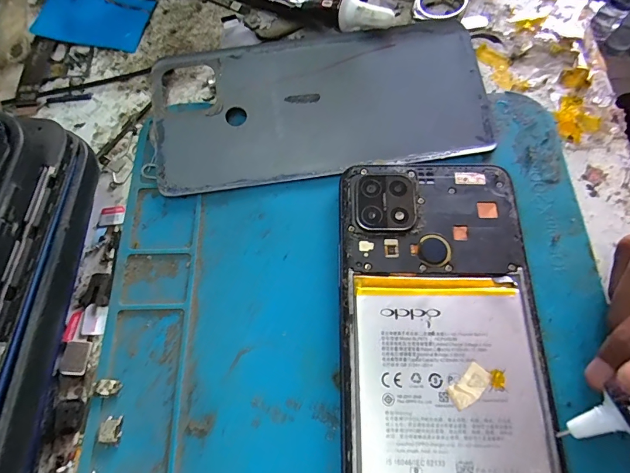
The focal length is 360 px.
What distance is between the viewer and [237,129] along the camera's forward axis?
17.1 cm

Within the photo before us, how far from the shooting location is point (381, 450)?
0.396 feet

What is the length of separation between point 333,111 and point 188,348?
0.124 metres

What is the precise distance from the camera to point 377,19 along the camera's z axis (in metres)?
0.167

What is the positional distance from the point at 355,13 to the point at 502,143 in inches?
3.68

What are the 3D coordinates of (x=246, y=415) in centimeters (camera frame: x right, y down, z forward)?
(-2.5, 6.6, 13.2)

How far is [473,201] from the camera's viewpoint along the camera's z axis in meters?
0.150

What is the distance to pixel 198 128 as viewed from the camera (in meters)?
0.170

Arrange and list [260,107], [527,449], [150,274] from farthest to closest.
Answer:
1. [260,107]
2. [150,274]
3. [527,449]

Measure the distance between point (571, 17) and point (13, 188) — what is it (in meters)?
1.709

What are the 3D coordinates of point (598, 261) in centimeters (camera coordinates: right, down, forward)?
(11.8, 1.0, 14.9)

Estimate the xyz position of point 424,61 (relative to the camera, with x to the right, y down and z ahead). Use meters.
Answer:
(0.055, -0.087, 0.179)

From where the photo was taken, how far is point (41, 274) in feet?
0.384

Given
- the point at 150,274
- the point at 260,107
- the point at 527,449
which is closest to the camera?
the point at 527,449

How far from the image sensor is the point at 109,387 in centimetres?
13.4

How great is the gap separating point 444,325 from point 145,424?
0.116 metres

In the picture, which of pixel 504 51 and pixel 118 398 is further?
pixel 504 51

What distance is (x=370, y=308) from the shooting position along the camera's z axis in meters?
0.137

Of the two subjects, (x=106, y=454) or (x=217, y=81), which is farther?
(x=217, y=81)

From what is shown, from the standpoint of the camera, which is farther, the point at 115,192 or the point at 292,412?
the point at 115,192

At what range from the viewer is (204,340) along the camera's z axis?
5.53 inches

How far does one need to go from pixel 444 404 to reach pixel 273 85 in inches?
6.14
